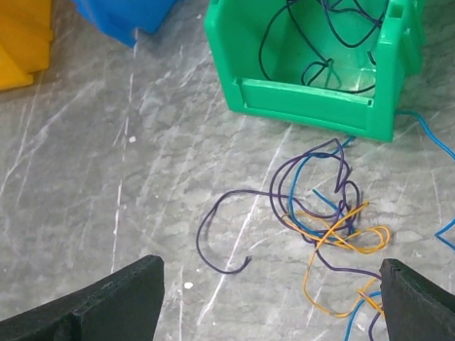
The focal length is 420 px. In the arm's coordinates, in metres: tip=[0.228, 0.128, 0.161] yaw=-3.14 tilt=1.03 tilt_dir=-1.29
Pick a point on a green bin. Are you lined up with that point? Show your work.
Green bin: at (277, 96)
Spot straight below the gripper: (373, 258)
Gap right in the image ≈ -0.051 m
Gap up in the image ≈ 0.105 m
Image right, in the arm's axes = (cos(yaw), sin(yaw)) = (cos(-3.14), sin(-3.14)) = (-1.000, -0.002)
Image up, in the arm's axes = (-sin(yaw), cos(yaw)) = (0.002, -1.000)
Move = gap right × image right + gap up × image up = -0.051 × (-1.000, -0.002) + 0.105 × (0.002, -1.000) = (0.051, -0.105) m
Target = tip + move = (0.228, 0.128) + (0.051, -0.105) = (0.279, 0.023) m
Length of the move = √(0.051² + (-0.105)²) = 0.117 m
Lined up (within 0.02 m)? 0.117 ≥ 0.02, so no
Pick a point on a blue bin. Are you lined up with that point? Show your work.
Blue bin: at (125, 4)
Spot straight below the gripper: (373, 258)
Gap right in the image ≈ -0.182 m
Gap up in the image ≈ 0.199 m
Image right, in the arm's axes = (cos(yaw), sin(yaw)) = (cos(-3.14), sin(-3.14)) = (-1.000, -0.002)
Image up, in the arm's axes = (-sin(yaw), cos(yaw)) = (0.002, -1.000)
Move = gap right × image right + gap up × image up = -0.182 × (-1.000, -0.002) + 0.199 × (0.002, -1.000) = (0.182, -0.199) m
Target = tip + move = (0.228, 0.128) + (0.182, -0.199) = (0.410, -0.071) m
Length of the move = √(0.182² + (-0.199)²) = 0.270 m
Lined up (within 0.02 m)? 0.270 ≥ 0.02, so no
